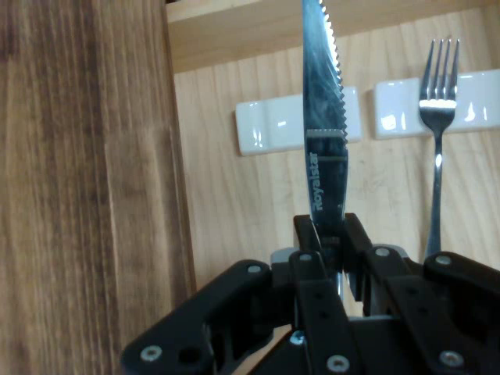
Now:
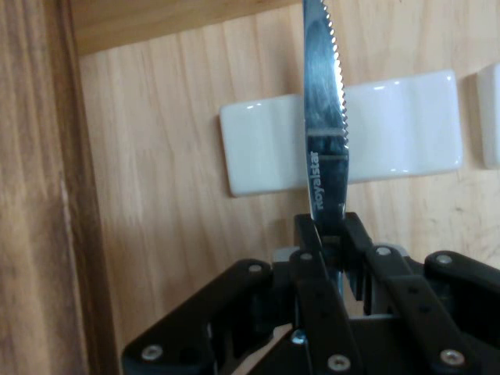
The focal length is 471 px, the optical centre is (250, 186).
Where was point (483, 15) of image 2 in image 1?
[377, 59]
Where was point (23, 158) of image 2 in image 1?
[153, 114]
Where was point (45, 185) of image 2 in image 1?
[162, 126]
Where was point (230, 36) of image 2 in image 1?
[242, 68]
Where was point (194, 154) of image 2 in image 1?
[219, 132]
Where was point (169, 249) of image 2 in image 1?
[203, 186]
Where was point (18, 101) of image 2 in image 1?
[151, 91]
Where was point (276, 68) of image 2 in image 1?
[266, 85]
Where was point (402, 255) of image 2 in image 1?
on the gripper
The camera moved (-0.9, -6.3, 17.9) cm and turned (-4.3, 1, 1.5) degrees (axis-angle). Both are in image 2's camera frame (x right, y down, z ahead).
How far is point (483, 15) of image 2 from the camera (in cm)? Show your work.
In image 1: (377, 59)
Lens distortion: small
Corrected for the turn = (377, 59) rotated by (4.3, -1, -1.5) degrees = (367, 18)
Disparity in x = 367 - 483 = -116 px
Pixels from centre = 367 - 250 = 117 px
Depth = (focal length × move right - pixels from centre × move ahead) / disparity = (471 × (-0.9) - 117 × 17.9) / (-116) = (-423.9 - 2094.3) / (-116) = -2518.2 / (-116) = 21.7 cm
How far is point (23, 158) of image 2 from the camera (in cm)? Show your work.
In image 1: (153, 114)
Lens distortion: small
Corrected for the turn = (153, 114) rotated by (4.3, -1, -1.5) degrees = (141, 80)
Disparity in x = 141 - 23 = 118 px
Pixels from centre = 141 - 250 = -109 px
Depth = (focal length × move right - pixels from centre × move ahead) / disparity = (471 × (-0.9) - (-109) × 17.9) / 118 = (-423.9 - (-1951.1)) / 118 = 1527.2 / 118 = 12.9 cm
